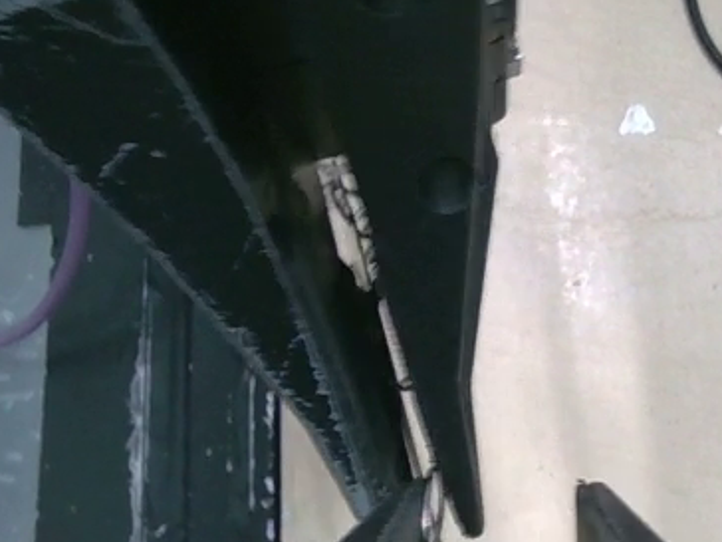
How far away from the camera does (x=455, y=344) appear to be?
0.13 meters

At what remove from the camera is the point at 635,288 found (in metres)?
0.40

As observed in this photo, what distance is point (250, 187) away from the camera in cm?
11.3

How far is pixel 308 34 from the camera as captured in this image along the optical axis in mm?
92

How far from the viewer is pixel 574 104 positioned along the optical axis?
42.4 cm

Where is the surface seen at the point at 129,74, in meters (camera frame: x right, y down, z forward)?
(-0.023, -0.020, 0.096)

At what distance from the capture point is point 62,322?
443 millimetres

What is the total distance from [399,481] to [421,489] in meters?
0.03

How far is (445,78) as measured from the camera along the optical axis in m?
0.10

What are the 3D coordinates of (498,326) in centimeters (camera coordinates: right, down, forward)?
(6.6, 2.6, 40.5)

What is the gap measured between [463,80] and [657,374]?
0.32 meters

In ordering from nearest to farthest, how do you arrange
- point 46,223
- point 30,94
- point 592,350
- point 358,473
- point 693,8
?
point 30,94, point 358,473, point 592,350, point 693,8, point 46,223

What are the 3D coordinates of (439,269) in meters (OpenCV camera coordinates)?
(0.012, 0.000, 0.124)

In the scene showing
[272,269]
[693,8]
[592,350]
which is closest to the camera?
[272,269]

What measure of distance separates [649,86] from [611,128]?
29 mm

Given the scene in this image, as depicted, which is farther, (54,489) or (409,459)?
(54,489)

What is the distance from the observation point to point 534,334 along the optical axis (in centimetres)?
40.1

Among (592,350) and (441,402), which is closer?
(441,402)

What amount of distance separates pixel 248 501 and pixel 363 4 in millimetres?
349

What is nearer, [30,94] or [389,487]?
[30,94]

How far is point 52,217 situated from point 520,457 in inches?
10.18

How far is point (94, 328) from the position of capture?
17.30 inches

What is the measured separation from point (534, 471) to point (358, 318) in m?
0.27
